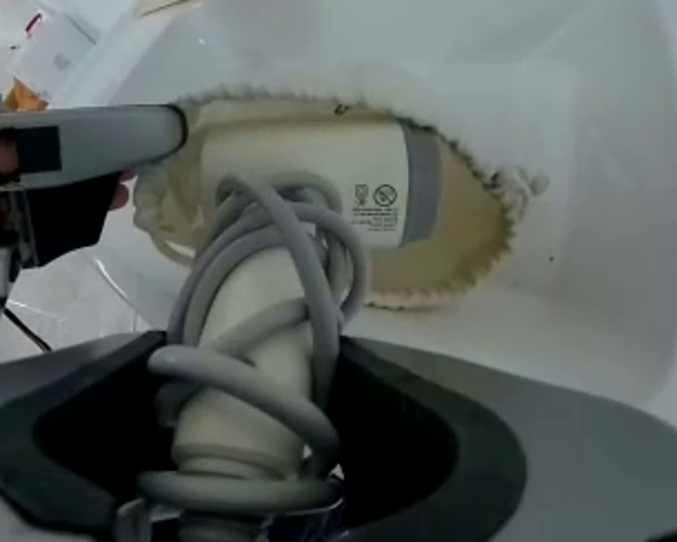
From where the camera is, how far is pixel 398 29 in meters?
0.323

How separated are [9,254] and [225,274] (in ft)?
0.401

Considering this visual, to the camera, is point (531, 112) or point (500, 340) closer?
point (500, 340)

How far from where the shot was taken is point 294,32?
1.231ft

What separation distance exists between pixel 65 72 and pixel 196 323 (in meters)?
1.462

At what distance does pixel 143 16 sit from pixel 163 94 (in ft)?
0.707

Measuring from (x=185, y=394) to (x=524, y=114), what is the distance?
34.9 cm

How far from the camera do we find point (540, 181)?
273 mm

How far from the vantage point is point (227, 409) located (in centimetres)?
7.7

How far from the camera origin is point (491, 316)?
262mm

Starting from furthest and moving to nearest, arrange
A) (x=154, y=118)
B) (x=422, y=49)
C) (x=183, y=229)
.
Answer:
1. (x=422, y=49)
2. (x=183, y=229)
3. (x=154, y=118)

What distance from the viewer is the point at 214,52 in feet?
1.478

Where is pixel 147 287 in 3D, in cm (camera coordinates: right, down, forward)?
(-12.7, 1.7, 20.7)

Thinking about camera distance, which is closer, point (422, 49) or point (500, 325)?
point (500, 325)

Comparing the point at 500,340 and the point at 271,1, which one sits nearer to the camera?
the point at 500,340

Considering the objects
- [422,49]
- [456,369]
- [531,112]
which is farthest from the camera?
[422,49]

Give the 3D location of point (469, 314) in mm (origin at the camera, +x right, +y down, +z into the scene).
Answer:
(100, 35, 268)

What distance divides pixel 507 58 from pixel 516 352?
281 mm

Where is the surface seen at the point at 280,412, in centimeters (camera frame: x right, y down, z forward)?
(-1.2, 3.3, 7.8)

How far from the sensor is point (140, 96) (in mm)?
398

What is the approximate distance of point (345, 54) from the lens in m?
0.379

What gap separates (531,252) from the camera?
0.263 meters

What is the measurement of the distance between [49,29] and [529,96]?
149.2 cm
